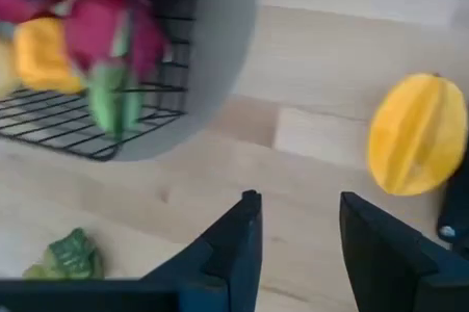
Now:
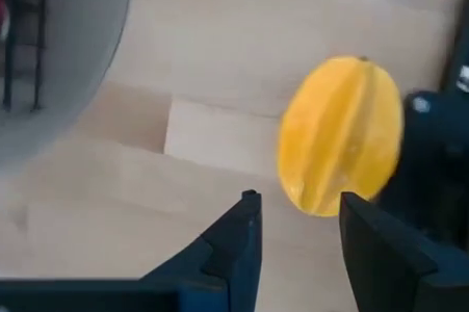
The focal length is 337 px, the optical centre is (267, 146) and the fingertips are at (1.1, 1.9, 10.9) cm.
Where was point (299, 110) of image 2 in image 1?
[384, 117]
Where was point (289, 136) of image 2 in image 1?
[376, 137]
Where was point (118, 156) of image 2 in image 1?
[237, 150]
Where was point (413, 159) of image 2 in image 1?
out of view
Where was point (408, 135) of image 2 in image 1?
out of view
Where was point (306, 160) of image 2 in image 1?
[389, 155]
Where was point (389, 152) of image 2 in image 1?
[456, 148]
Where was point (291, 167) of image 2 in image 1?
[378, 160]
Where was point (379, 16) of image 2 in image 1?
[447, 39]
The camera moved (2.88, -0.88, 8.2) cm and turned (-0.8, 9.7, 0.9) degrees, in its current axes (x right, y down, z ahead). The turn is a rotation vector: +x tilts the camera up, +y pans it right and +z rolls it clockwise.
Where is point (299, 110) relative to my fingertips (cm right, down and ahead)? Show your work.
Same point in image 1: (384, 117)
Lens distortion: small
Without the rotation = (384, 117) rotated by (0.8, -9.7, -0.9) degrees = (323, 112)
Shift in x = 323 - 299 = 24 px
Pixels from centre = 323 - 267 = 56 px
Depth = (focal length × move right - pixels from centre × move ahead) / shift = (337 × 2.88 - 56 × 8.2) / 24 = (970.56 - 459.2) / 24 = 511.36 / 24 = 21.3 cm
Right of the camera = (x - centre x) × depth / focal length = (299 - 267) × 21.3 / 337 = 2.0 cm
Down from the camera = (y - centre y) × depth / focal length = (110 - 146) × 21.3 / 337 = -2.3 cm
Offset = (right, down, depth) - fingertips = (2.0, -2.3, 21.3) - (1.1, 1.9, 10.9) = (0.9, -4.2, 10.4) cm
If I closed now, would that point be between the fingertips? no
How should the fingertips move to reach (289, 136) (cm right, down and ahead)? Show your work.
Same point in image 1: (376, 137)
Lens distortion: small
Without the rotation = (376, 137) rotated by (0.8, -9.7, -0.9) degrees = (316, 132)
Shift in x = 316 - 289 = 27 px
Pixels from centre = 316 - 267 = 49 px
Depth = (focal length × move right - pixels from centre × move ahead) / shift = (337 × 2.88 - 49 × 8.2) / 27 = (970.56 - 401.8) / 27 = 568.76 / 27 = 21.1 cm
Right of the camera = (x - centre x) × depth / focal length = (289 - 267) × 21.1 / 337 = 1.4 cm
Down from the camera = (y - centre y) × depth / focal length = (136 - 146) × 21.1 / 337 = -0.6 cm
Offset = (right, down, depth) - fingertips = (1.4, -0.6, 21.1) - (1.1, 1.9, 10.9) = (0.3, -2.5, 10.2) cm
If I closed now, would that point be between the fingertips? no
